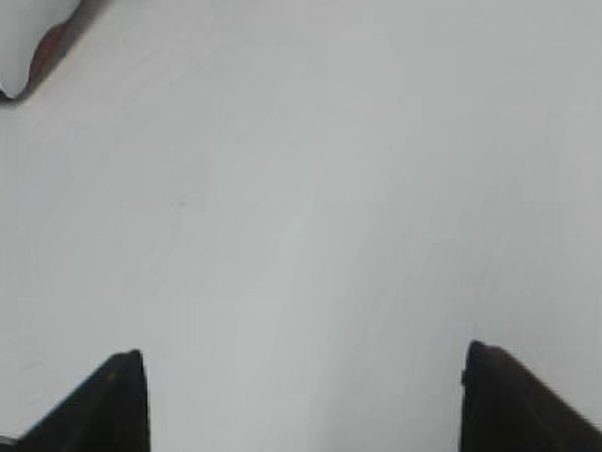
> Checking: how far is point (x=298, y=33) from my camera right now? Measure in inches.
about 18.3 inches
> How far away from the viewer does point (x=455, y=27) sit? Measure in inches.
about 18.2 inches
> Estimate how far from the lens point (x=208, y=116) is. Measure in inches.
about 17.0 inches
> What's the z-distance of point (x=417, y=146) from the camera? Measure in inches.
about 16.3 inches
